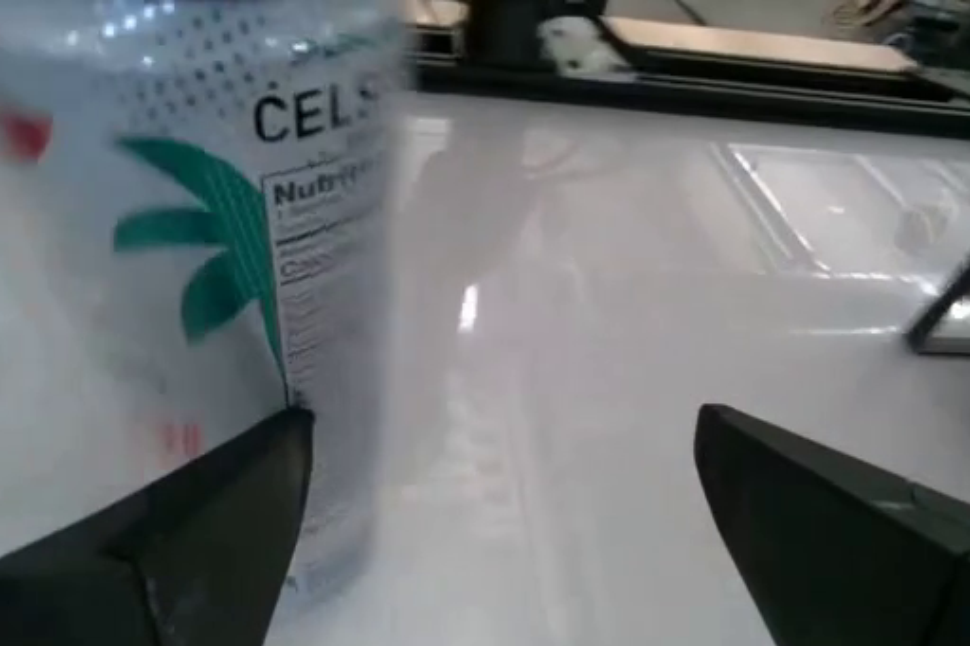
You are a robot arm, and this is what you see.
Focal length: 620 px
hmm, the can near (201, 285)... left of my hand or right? Confirmed: left.
